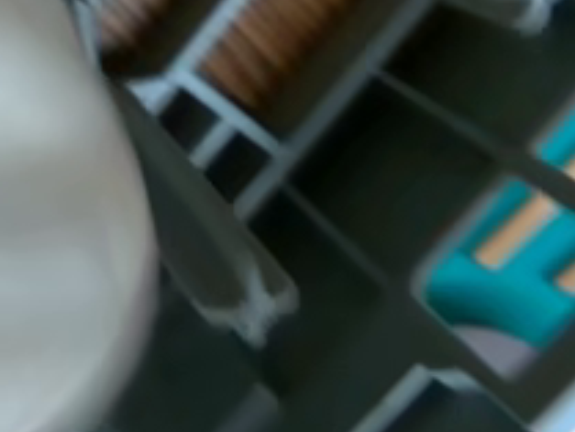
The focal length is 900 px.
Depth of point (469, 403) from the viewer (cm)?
The range from the camera to point (469, 403) is 15.8 centimeters.

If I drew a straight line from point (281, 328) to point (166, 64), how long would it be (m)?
As the crow flies, point (281, 328) to point (166, 64) is 0.059 meters.

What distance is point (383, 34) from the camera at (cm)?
From the viewpoint of this photo, point (383, 34) is 20.3 centimeters away.

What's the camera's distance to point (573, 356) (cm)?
From the lens, point (573, 356) is about 14.8 centimeters away.

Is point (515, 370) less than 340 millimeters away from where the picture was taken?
Yes

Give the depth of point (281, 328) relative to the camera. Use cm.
Point (281, 328) sits 18.8 centimeters from the camera.

